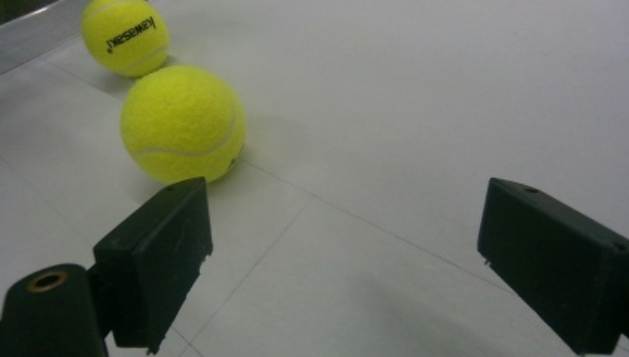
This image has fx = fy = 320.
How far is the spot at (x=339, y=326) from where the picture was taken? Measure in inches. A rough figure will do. 5 in
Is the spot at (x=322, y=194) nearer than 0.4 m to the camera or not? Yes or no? yes
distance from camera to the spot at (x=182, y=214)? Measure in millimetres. 77 mm
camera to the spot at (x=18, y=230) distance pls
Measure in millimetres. 197 mm
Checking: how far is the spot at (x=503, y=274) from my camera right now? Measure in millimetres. 89 mm
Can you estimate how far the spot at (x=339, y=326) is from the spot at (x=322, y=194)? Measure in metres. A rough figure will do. 0.07 m
